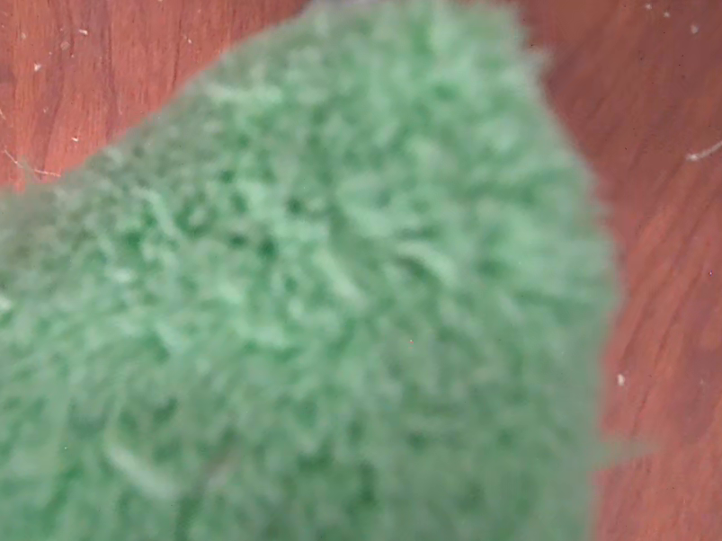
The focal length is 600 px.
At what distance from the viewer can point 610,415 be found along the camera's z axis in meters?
0.21

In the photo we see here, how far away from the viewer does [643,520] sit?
8.49 inches

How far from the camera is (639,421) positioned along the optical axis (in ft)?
0.68

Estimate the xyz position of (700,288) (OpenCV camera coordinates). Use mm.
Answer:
(87, 4, 200)

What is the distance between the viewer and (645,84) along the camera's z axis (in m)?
0.18

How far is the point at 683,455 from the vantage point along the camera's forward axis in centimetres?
21.2

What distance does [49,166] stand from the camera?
0.17 metres

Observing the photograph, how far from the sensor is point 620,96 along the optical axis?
0.18 m

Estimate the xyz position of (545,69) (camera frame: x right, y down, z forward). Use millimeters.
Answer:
(44, -49, 177)

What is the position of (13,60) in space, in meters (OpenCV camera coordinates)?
(-0.103, -0.059, 0.159)

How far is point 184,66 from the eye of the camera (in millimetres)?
166

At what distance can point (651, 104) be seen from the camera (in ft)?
0.61

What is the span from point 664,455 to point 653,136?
0.09 meters
